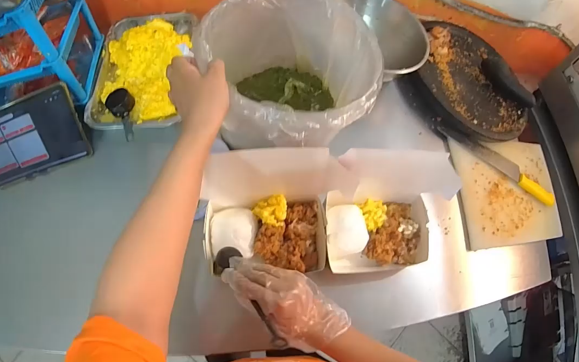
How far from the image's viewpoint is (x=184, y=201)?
1.090ft

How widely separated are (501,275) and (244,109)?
668mm

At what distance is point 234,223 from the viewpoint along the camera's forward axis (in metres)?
0.514

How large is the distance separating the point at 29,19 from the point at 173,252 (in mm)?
412

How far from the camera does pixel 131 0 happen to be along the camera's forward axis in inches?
24.87

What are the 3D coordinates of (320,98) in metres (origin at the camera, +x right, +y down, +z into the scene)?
(0.061, -0.157, 0.627)

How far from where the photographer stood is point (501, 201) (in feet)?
2.080

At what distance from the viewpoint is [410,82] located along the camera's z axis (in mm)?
727

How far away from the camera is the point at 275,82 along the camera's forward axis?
2.124 ft

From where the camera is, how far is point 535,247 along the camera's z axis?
613mm

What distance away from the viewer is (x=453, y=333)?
1310mm

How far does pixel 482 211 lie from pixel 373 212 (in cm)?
25.9

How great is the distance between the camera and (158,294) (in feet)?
0.957

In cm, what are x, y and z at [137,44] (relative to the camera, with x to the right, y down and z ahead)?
(-30.0, -28.6, 59.4)

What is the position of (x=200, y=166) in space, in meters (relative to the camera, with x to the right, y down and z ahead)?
(-0.095, -0.016, 0.350)

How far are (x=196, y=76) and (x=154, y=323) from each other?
276mm
